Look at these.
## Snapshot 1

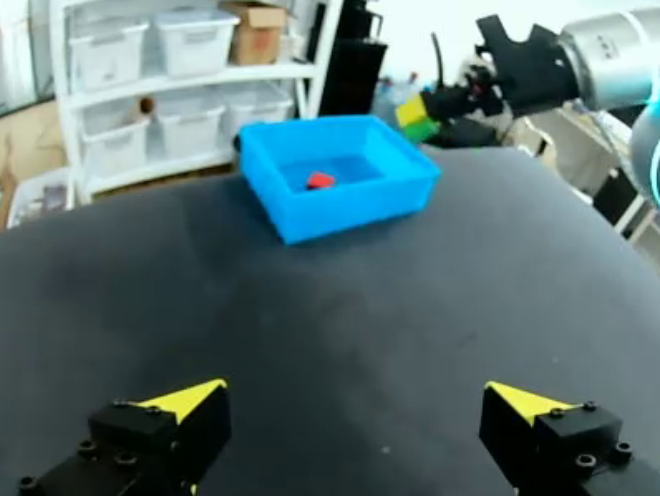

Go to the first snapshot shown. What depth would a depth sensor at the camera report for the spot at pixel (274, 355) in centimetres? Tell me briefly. 30.0 centimetres from the camera.
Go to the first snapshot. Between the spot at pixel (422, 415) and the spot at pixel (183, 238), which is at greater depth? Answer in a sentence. The spot at pixel (183, 238) is the farther one.
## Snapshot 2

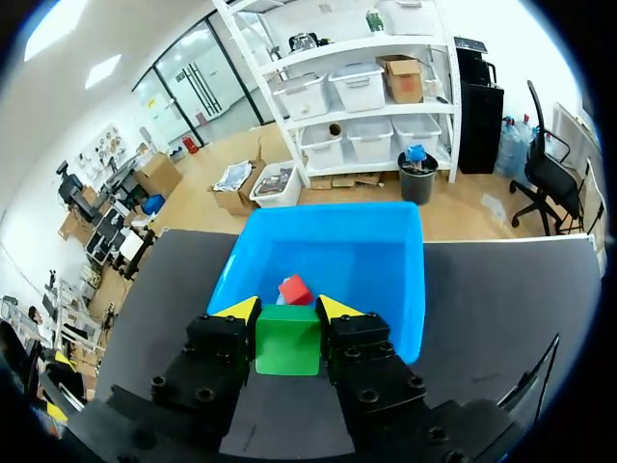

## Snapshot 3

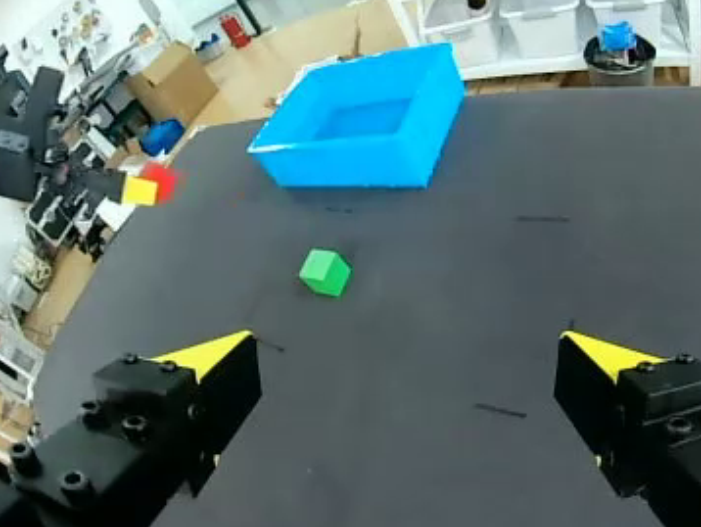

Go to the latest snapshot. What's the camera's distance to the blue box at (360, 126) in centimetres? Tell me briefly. 52.3 centimetres or so.
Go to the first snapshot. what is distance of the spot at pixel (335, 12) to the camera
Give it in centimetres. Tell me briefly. About 126.5 centimetres.
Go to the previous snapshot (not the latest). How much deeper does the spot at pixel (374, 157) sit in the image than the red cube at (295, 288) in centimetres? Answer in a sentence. That's about 98.7 centimetres.
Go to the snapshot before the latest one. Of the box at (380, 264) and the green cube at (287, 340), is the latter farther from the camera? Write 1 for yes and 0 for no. 0
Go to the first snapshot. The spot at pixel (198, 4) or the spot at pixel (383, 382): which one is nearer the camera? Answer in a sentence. The spot at pixel (383, 382) is nearer the lens.
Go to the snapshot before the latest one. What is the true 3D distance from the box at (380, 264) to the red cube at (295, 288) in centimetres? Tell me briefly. approx 11.1 centimetres
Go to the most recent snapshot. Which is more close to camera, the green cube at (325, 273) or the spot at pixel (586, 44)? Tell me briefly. the green cube at (325, 273)
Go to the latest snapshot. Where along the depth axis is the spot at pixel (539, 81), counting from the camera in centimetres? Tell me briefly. 140.0 centimetres.
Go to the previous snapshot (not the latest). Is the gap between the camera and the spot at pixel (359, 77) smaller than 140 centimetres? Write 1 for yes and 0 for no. 1
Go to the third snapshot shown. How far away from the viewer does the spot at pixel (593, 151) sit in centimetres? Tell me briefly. 31.8 centimetres.
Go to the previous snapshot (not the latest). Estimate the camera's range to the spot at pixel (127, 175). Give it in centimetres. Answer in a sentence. It's 250.5 centimetres away.
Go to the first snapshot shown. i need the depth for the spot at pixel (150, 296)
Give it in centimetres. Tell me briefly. Depth: 31.3 centimetres.
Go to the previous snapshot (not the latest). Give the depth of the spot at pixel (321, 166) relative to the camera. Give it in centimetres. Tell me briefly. Roughly 143.9 centimetres.
